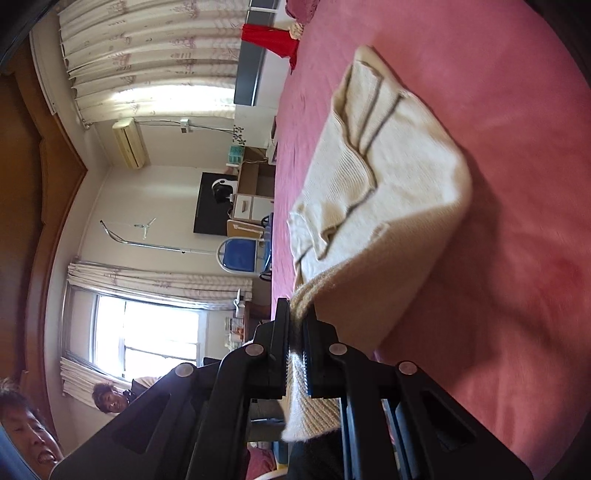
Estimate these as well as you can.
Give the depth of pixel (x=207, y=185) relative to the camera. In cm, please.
245.7 cm
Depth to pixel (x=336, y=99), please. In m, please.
0.336 m
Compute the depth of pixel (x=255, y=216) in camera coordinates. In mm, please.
2166 mm
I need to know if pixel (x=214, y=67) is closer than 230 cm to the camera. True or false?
True
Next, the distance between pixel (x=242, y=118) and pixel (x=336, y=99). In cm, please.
193.1 cm
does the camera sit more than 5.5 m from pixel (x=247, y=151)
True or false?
False
